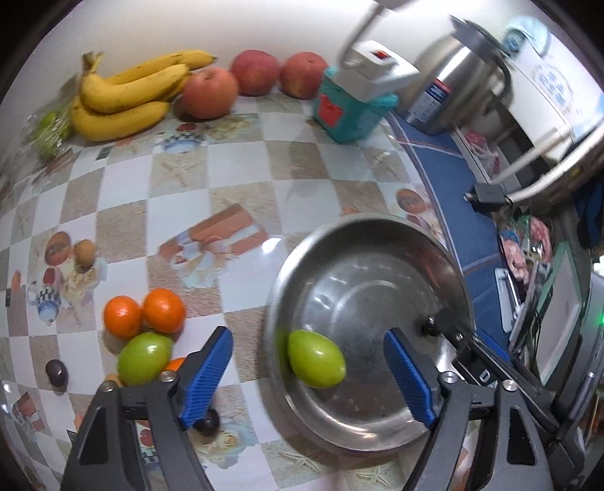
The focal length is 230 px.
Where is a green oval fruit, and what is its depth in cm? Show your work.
Pixel: (317, 362)
Edge pixels: (288, 359), (344, 359)
Apparent size = 344 - 288 = 56 px
Real size ~ 4.3 cm
Depth = focal length * real size / apparent size = 230 * 4.3 / 56 = 17.7 cm
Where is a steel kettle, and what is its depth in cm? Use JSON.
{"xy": [452, 94], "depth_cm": 26.2}
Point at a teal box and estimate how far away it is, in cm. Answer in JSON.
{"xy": [347, 118], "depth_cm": 23.5}
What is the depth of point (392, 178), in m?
0.283
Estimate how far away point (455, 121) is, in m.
0.421
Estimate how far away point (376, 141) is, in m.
0.300
